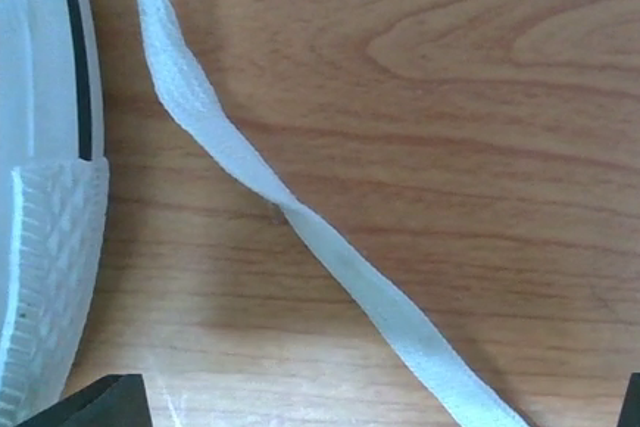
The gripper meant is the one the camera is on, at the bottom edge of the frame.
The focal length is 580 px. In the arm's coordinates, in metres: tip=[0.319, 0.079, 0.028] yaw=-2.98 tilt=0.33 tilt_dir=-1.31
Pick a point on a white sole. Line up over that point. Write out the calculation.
White sole: at (49, 202)
Going straight down, the gripper lands at: (385, 361)
Error right in the image ≈ -0.052 m
Error up in the image ≈ 0.034 m
Image right, in the arm's axes = (cos(yaw), sin(yaw)) = (cos(-2.98), sin(-2.98)) = (-0.987, -0.161)
Image up, in the arm's axes = (-sin(yaw), cos(yaw)) = (0.161, -0.987)
Move = error right × image right + error up × image up = -0.052 × (-0.987, -0.161) + 0.034 × (0.161, -0.987) = (0.057, -0.025) m
Goal = tip + move = (0.319, 0.079) + (0.057, -0.025) = (0.376, 0.054) m
Length of the move = √(0.057² + (-0.025)²) = 0.062 m
Lined up to begin with (within 0.02 m)? 0.062 ≥ 0.02, so no
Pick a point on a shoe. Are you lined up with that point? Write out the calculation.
Shoe: at (3, 128)
Going straight down, the gripper lands at: (385, 361)
Error right in the image ≈ -0.055 m
Error up in the image ≈ 0.046 m
Image right, in the arm's axes = (cos(yaw), sin(yaw)) = (cos(-2.98), sin(-2.98)) = (-0.987, -0.161)
Image up, in the arm's axes = (-sin(yaw), cos(yaw)) = (0.161, -0.987)
Move = error right × image right + error up × image up = -0.055 × (-0.987, -0.161) + 0.046 × (0.161, -0.987) = (0.062, -0.037) m
Goal = tip + move = (0.319, 0.079) + (0.062, -0.037) = (0.381, 0.042) m
Length of the move = √(0.062² + (-0.037)²) = 0.072 m
Lined up (within 0.02 m)? 0.072 ≥ 0.02, so no
